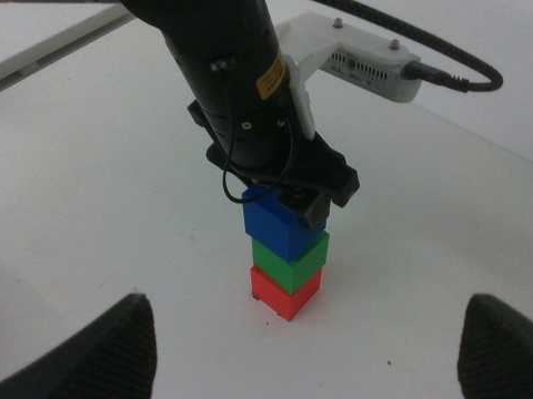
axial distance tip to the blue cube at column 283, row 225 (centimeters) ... 25
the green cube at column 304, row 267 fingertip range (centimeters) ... 32
